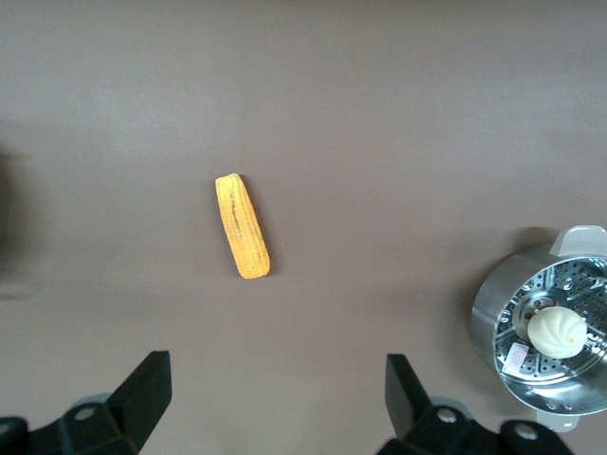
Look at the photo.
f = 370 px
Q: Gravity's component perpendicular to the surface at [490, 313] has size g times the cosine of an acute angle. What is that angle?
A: 88°.
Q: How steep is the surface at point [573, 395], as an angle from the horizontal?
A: 77°.
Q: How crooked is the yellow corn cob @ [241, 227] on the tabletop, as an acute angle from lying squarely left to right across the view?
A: 73°.
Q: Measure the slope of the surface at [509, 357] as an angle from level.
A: 8°.
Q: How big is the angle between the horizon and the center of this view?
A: 80°.
